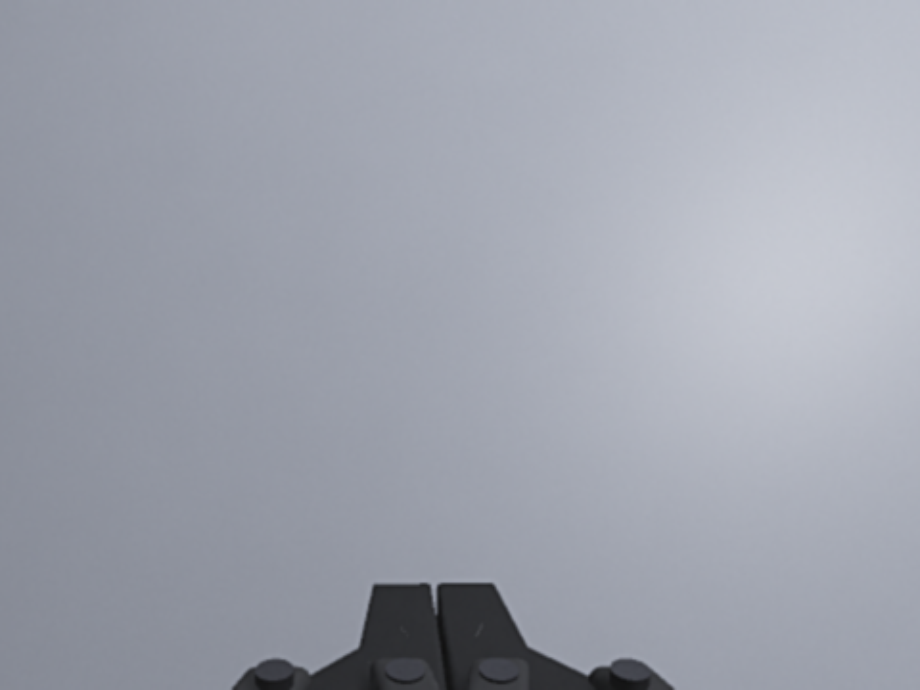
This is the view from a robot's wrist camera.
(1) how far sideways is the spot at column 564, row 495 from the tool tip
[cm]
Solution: Best guess: 2.4 cm to the right.
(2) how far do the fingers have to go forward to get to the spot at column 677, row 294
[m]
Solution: Approximately 0.053 m.
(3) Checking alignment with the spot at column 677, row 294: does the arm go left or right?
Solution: Right, no doubt.
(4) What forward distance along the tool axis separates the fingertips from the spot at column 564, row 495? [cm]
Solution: The spot at column 564, row 495: 2.9 cm.
